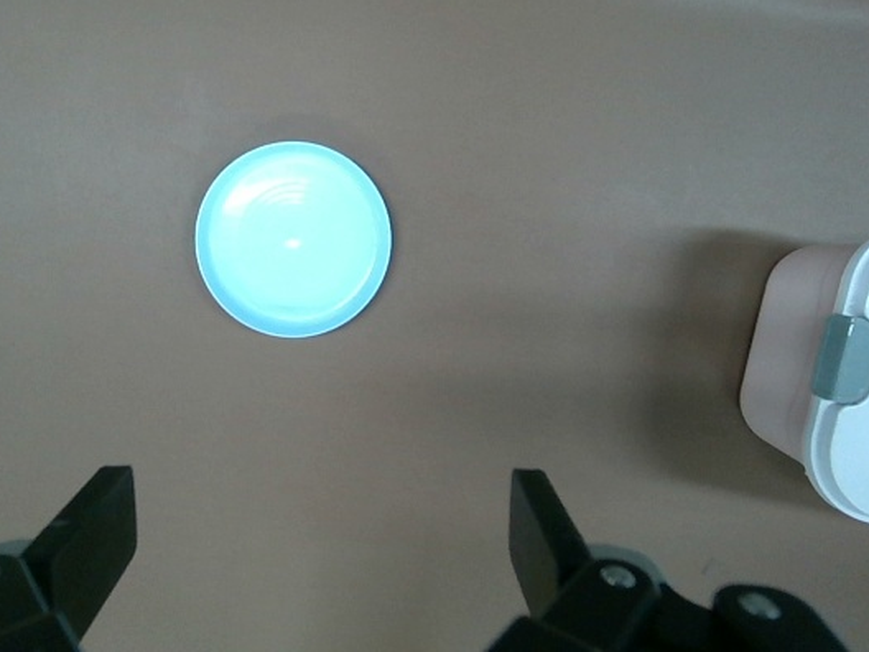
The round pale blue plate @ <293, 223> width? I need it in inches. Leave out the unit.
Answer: 7.2
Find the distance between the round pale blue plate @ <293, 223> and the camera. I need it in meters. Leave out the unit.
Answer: 0.613
